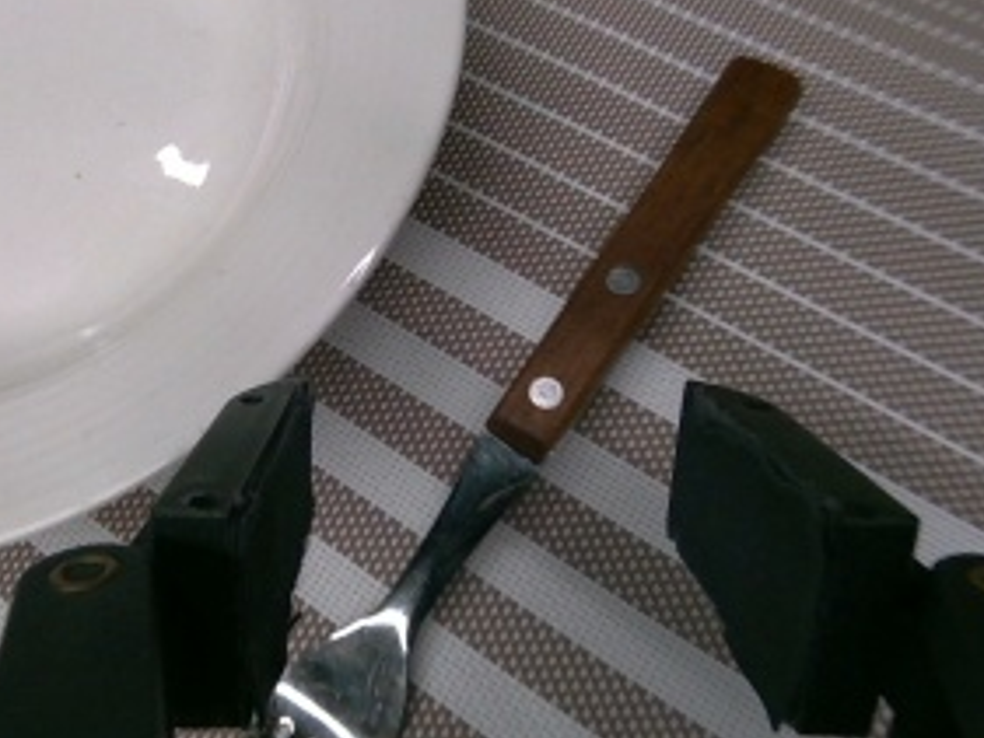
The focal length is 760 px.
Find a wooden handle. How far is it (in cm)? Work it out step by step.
Location: (737, 124)
Edges: (614, 235), (677, 279)
Apparent size = √((677 − 614)² + (279 − 235)²) = 77 px
Physical size ≈ 1.5 cm
Distance from the camera = focal length × physical size ÷ apparent size = 760 × 1.5 ÷ 77 = 14.8 cm
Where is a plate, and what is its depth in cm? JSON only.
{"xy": [50, 169], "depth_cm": 17.7}
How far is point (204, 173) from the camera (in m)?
0.170
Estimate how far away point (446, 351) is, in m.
0.161
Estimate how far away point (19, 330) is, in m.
0.164
